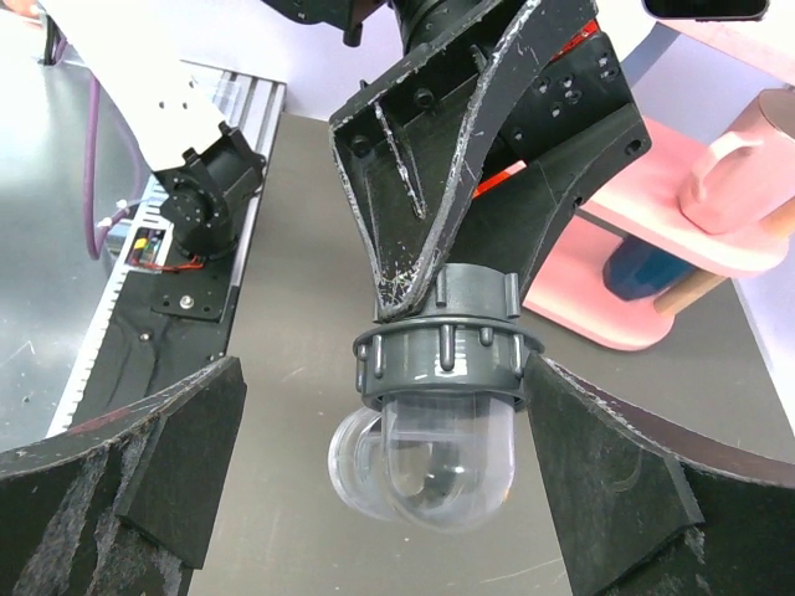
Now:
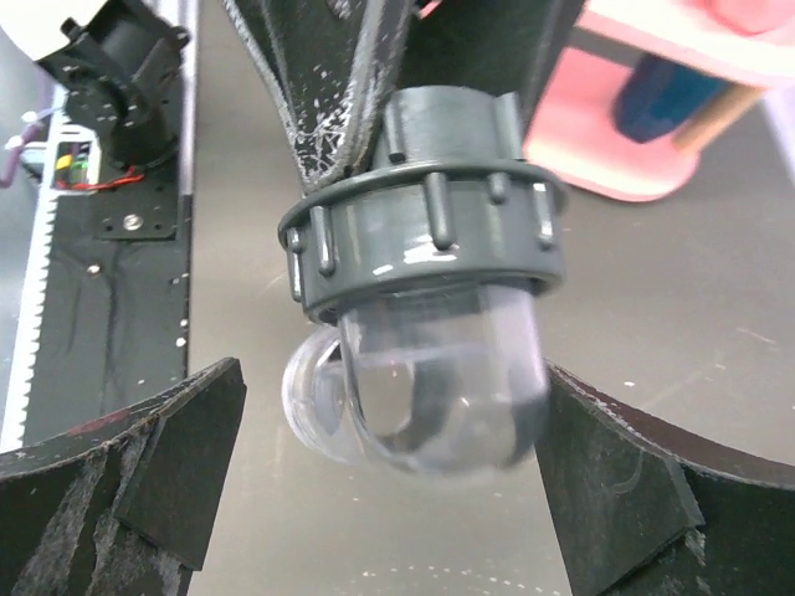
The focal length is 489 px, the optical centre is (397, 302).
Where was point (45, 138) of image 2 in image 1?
[129, 222]
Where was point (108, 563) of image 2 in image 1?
on the gripper
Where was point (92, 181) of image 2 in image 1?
[160, 263]
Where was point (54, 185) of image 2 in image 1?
[127, 261]
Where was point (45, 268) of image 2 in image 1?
[104, 329]
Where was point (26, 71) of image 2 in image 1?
[129, 168]
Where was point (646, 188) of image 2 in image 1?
[629, 339]
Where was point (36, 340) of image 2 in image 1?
[81, 391]
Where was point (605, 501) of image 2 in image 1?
on the gripper
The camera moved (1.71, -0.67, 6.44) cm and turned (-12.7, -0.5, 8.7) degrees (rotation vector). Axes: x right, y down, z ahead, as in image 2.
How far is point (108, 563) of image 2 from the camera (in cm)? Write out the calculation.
Same point in image 1: it moves with the camera, so can't triangulate
Depth by eye ≈ 7.7 cm
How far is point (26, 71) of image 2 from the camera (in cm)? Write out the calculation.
Same point in image 1: (129, 168)
Lens distortion: small
Corrected for the turn = (129, 168) rotated by (12.7, 0.5, -8.7) degrees = (86, 90)
Parallax in x = 86 - 26 = 60 px
Pixels from centre = 86 - 397 = -311 px
Depth = (focal length × move right - pixels from centre × move ahead) / parallax = (489 × 1.71 - (-311) × 6.44) / 60 = (836.19 - (-2002.84)) / 60 = 2839.03 / 60 = 47.3 cm
